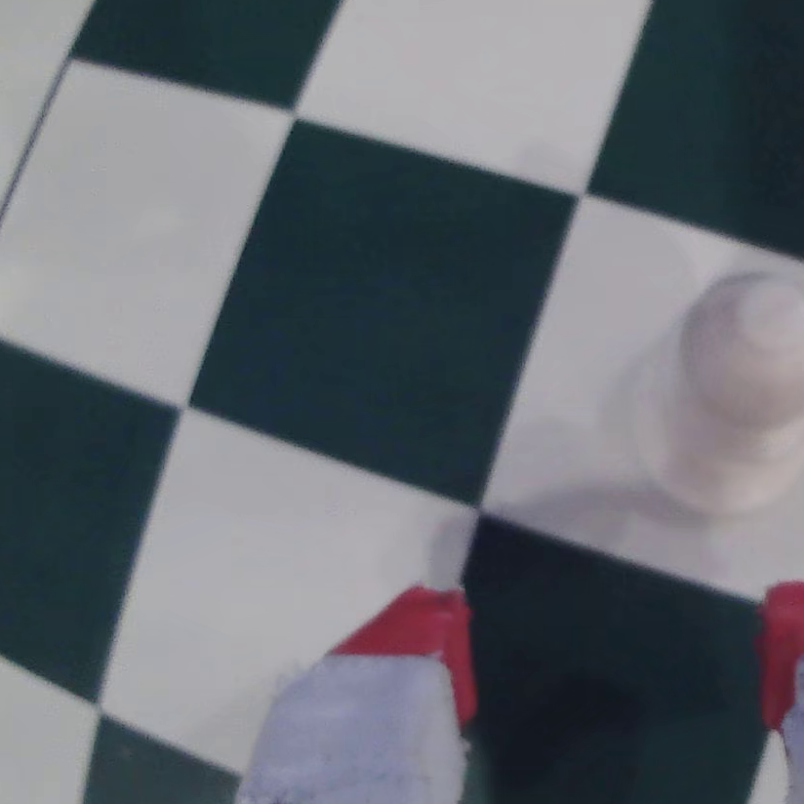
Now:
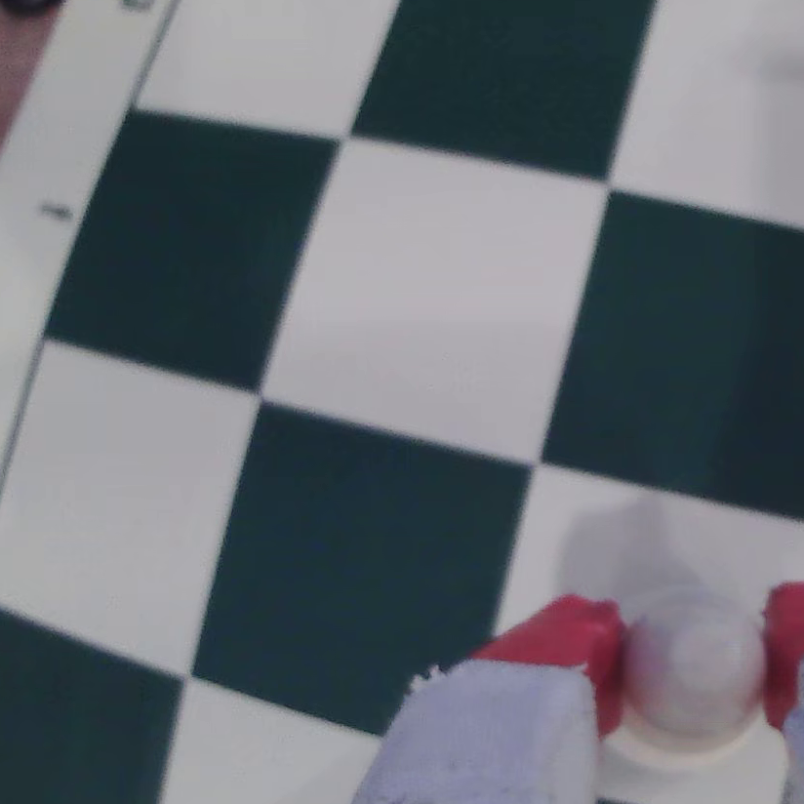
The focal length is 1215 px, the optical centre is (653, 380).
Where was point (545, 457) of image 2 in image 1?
[591, 192]
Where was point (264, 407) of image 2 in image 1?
[297, 125]
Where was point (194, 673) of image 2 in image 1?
[190, 403]
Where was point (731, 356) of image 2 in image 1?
[788, 108]
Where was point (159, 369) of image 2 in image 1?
[188, 88]
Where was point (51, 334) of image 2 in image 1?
[77, 54]
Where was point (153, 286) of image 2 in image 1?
[191, 9]
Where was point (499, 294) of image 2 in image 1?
[554, 28]
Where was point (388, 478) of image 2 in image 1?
[422, 202]
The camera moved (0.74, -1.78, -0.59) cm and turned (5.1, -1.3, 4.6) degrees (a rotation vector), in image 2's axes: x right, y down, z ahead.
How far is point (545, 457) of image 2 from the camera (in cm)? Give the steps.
Match in image 1: (591, 192)
Lens distortion: small
Without the rotation = (591, 192) rotated by (-5.1, 1.3, -4.6) degrees = (609, 306)
Disparity in y = 306 - 457 = -151 px
Pixels from centre = 306 - 380 = -74 px
Depth = (focal length × move down - pixels from centre × move ahead) / disparity = (1215 × (-1.78) - (-74) × (-0.59)) / (-151) = (-2162.7 - 43.66) / (-151) = -2206.36 / (-151) = 14.6 cm
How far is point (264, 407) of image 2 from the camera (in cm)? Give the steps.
Match in image 1: (297, 125)
Lens distortion: too large to triangulate
Depth by eye ≈ 14.4 cm
